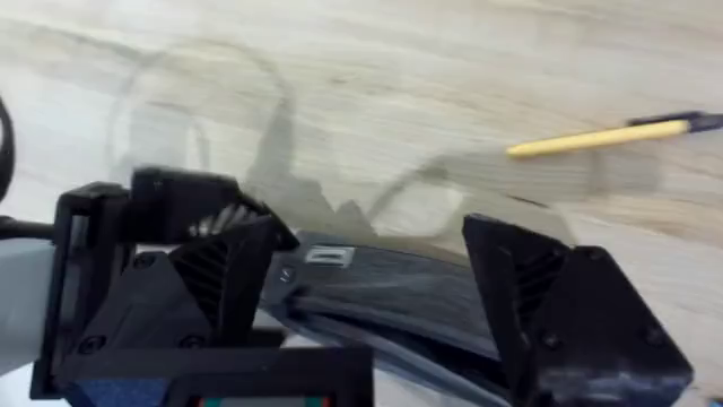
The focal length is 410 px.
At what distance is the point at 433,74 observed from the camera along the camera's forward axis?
1.046 feet

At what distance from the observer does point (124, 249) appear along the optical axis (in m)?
0.210

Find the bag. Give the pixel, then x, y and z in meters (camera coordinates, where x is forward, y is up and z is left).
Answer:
(384,287), at (0.252, -0.055, -0.011)

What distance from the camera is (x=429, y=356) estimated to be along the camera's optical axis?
227mm

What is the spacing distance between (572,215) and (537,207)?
24 millimetres

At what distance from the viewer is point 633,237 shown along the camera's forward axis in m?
0.289

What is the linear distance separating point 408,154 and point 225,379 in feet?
0.809

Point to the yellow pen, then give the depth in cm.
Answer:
[606, 135], 28.5 cm

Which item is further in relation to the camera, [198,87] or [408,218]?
[198,87]

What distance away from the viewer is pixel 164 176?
0.205 meters

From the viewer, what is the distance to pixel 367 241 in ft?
1.077

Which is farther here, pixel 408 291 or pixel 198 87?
pixel 198 87

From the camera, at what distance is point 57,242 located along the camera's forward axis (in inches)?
7.43

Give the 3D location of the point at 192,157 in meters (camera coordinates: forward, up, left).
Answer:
(0.362, 0.035, 0.152)

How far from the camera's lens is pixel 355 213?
330 millimetres

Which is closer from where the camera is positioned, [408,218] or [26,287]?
[26,287]

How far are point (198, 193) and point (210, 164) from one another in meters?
0.158

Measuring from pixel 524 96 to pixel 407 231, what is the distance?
133 millimetres

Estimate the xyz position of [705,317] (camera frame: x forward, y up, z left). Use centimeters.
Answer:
(27.9, -8.1, -22.9)
